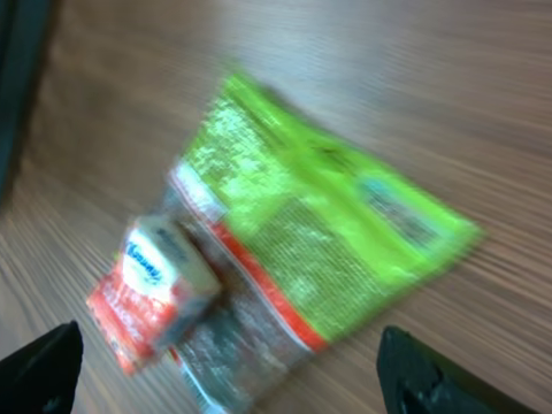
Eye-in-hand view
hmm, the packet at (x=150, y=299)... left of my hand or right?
Hmm, left.
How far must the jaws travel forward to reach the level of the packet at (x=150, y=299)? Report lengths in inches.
The packet at (x=150, y=299): 3.1 inches.
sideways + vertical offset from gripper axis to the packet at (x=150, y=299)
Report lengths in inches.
Go 1.6 inches left and 1.9 inches down.
